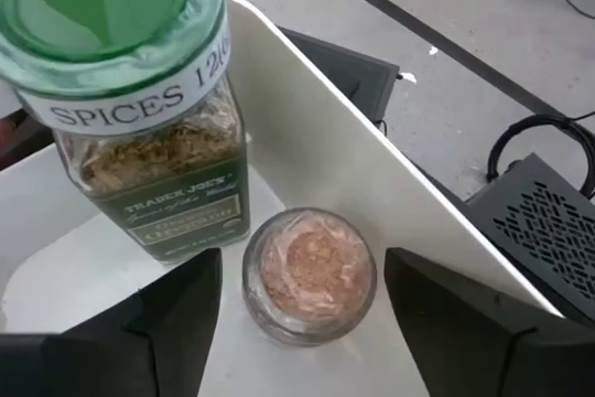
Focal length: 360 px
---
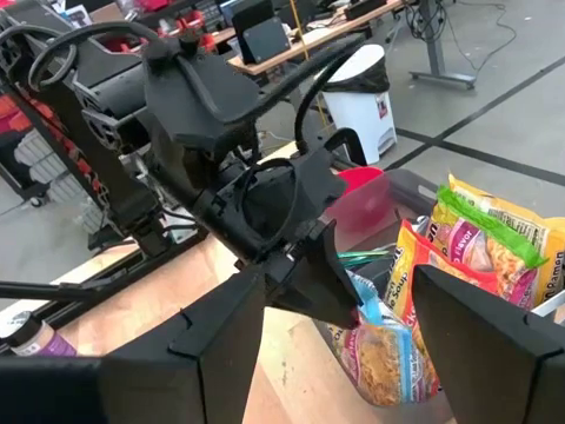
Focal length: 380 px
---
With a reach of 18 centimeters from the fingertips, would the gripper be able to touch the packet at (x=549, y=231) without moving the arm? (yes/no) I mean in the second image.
No.
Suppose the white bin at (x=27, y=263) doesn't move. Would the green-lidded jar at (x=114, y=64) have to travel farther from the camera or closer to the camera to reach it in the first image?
farther
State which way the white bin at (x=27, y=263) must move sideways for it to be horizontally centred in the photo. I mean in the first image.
right
